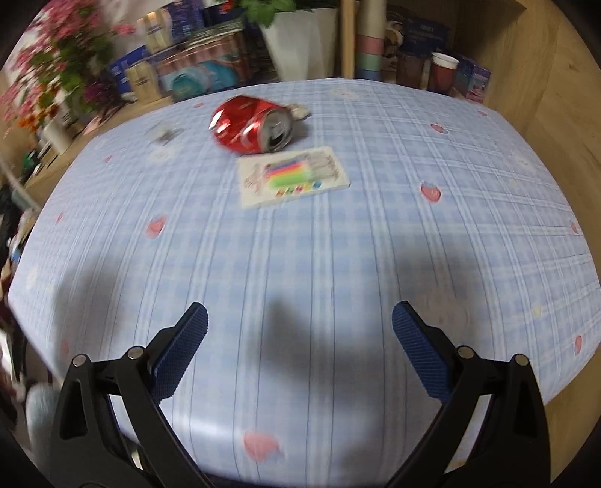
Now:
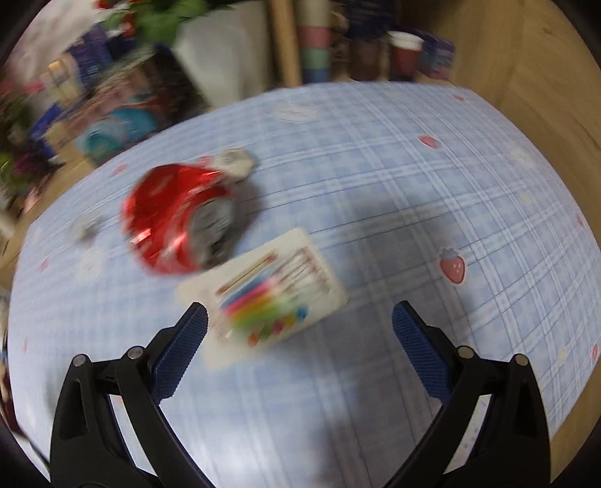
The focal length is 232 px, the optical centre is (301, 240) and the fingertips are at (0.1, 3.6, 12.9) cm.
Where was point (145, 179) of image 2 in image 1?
[232, 99]
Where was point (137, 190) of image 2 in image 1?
[225, 103]
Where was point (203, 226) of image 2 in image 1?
[270, 125]
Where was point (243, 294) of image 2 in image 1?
[282, 166]
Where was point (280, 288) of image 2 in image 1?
[307, 167]
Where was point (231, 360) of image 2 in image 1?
[260, 201]
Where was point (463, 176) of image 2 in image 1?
[457, 151]
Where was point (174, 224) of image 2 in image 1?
[251, 120]
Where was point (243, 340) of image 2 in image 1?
[273, 192]
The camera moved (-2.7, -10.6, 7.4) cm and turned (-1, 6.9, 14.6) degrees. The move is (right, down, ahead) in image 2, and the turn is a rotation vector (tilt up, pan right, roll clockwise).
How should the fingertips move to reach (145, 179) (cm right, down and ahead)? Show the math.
In image 1: (232, 99)
Lens distortion: too large to triangulate
Estimated depth ≈ 15.3 cm
Right of the camera ≈ -12.6 cm
Down from the camera ≈ -5.0 cm
From the fingertips = (right, down, depth) - fingertips = (-12.6, -5.0, 15.3) - (0.1, 3.6, 12.9) = (-12.7, -8.6, 2.4) cm
Between the fingers? no
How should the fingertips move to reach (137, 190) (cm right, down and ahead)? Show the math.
In image 1: (225, 103)
Lens distortion: too large to triangulate
Estimated depth ≈ 14.6 cm
Right of the camera ≈ -12.8 cm
Down from the camera ≈ -3.9 cm
From the fingertips = (right, down, depth) - fingertips = (-12.8, -3.9, 14.6) - (0.1, 3.6, 12.9) = (-12.9, -7.5, 1.7) cm
Between the fingers? no
